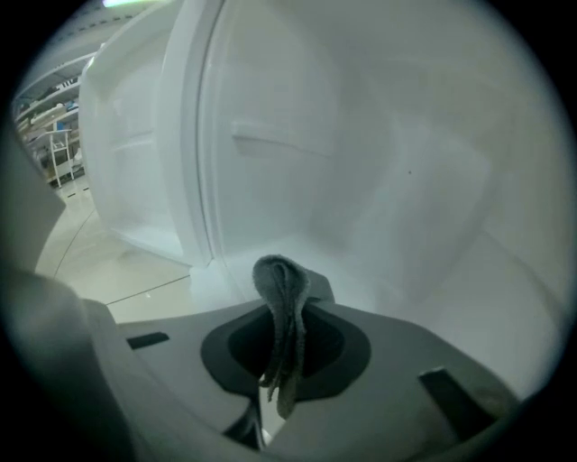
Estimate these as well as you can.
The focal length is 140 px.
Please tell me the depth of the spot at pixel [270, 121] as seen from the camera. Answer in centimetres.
10.3
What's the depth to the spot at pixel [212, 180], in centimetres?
10.6
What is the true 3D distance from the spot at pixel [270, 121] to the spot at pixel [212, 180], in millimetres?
74
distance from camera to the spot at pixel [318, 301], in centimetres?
8.7
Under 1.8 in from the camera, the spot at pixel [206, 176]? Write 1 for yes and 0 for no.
0
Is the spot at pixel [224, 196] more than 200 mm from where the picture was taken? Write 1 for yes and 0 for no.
0
